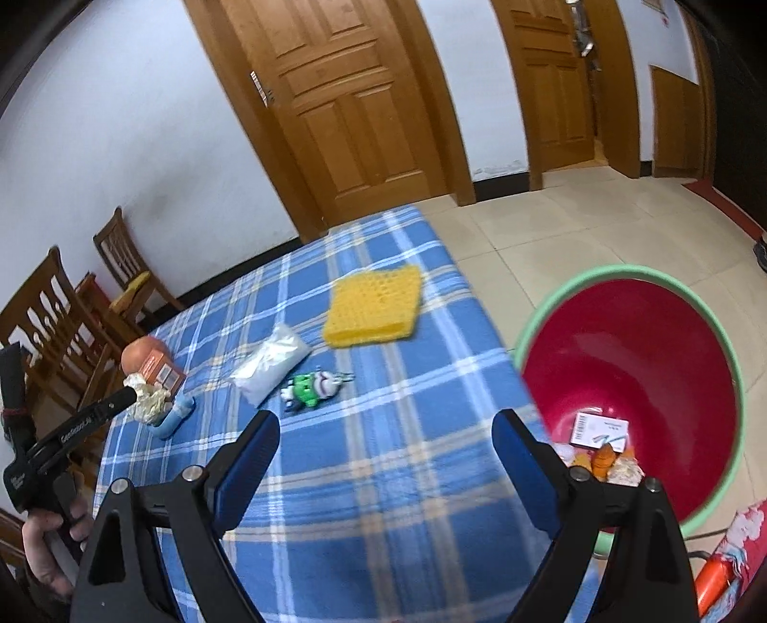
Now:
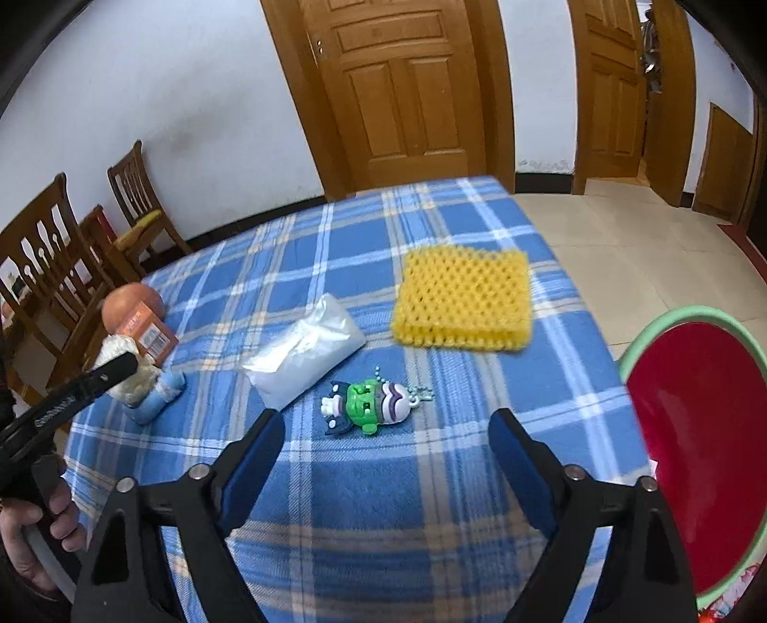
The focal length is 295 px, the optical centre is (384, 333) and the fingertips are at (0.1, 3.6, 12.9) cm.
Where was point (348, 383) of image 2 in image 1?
[296, 376]
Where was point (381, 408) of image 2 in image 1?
[315, 387]
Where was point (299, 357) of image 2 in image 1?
[265, 365]
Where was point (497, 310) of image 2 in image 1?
[391, 311]
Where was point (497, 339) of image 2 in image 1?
[392, 331]
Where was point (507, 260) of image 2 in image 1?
[404, 274]
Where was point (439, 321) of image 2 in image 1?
[351, 327]
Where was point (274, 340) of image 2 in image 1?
[249, 358]
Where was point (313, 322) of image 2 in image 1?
[271, 341]
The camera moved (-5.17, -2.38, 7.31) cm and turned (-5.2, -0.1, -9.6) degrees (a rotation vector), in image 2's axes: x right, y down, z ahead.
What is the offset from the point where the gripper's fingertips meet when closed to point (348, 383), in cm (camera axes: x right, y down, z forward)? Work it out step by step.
Match in image 1: (296, 376)
Lens distortion: too large to triangulate
Depth by eye ≈ 15.5 cm
Right of the camera = (x − centre x) × depth ÷ focal length = (348 − 384) × 15.5 ÷ 295 = -1.9 cm
Down from the camera = (y − centre y) × depth ÷ focal length = (383 − 333) × 15.5 ÷ 295 = 2.6 cm
Offset = (right, down, depth) − fingertips = (-1.9, 2.6, 15.5) − (0.1, 3.6, 12.9) = (-2.0, -1.0, 2.6) cm
Would the fingertips close on that exact spot? no
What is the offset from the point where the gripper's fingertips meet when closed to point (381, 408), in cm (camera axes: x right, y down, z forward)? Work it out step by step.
Match in image 1: (315, 387)
Lens distortion: small
Without the rotation = (315, 387) rotated by (5.2, 0.1, 9.6) degrees = (311, 348)
Shift in x = 311 − 381 = -70 px
Pixels from centre = 311 − 384 = -73 px
Depth = (focal length × move right − pixels from centre × move ahead) ÷ shift = (295 × (-5.17) − (-73) × 7.31) ÷ (-70) = (-1525.15 − (-533.63)) ÷ (-70) = -991.52 ÷ (-70) = 14.2 cm
Right of the camera = (x − centre x) × depth ÷ focal length = (381 − 384) × 14.2 ÷ 295 = -0.1 cm
Down from the camera = (y − centre y) × depth ÷ focal length = (408 − 333) × 14.2 ÷ 295 = 3.6 cm
Offset = (right, down, depth) − fingertips = (-0.1, 3.6, 14.2) − (0.1, 3.6, 12.9) = (-0.2, 0.0, 1.3) cm
Would the fingertips close on that exact spot? maybe
